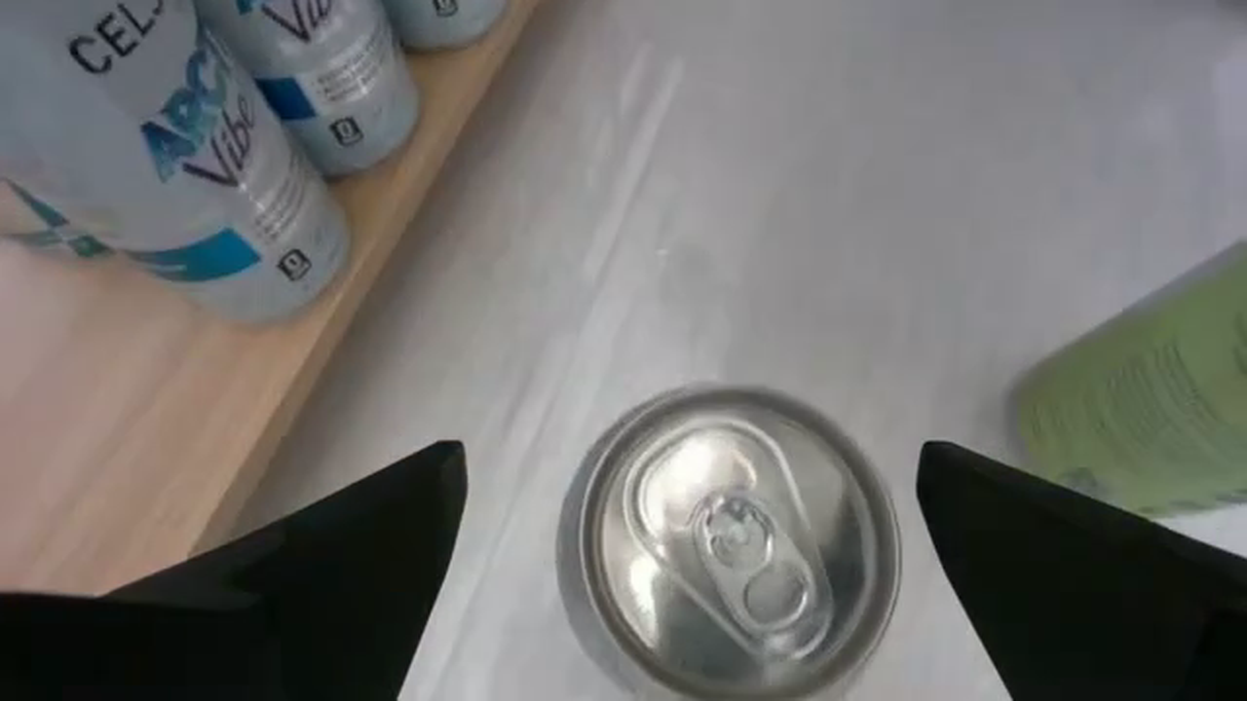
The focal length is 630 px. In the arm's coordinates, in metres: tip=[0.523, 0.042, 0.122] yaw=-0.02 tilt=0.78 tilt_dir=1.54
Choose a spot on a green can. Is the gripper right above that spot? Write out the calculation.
Green can: pixel (1133, 402)
Where the gripper would land: (687, 466)
Offset right in the picture ~ 0.132 m
Offset up in the picture ~ 0.034 m
Picture right, in the arm's axes = (cos(yaw), sin(yaw)) = (cos(-0.02), sin(-0.02)) = (1.000, -0.020)
Picture up, in the arm's axes = (-sin(yaw), cos(yaw)) = (0.020, 1.000)
Move = offset right * picture right + offset up * picture up = 0.132 * (1.000, -0.020) + 0.034 * (0.020, 1.000) = (0.133, 0.031) m
Goal = tip + move = (0.523, 0.042) + (0.133, 0.031) = (0.656, 0.073) m
Distance to move = sqrt(0.133**2 + 0.031**2) = 0.137 m
Lined up (within 0.02 m)? 0.137 >= 0.02, so no
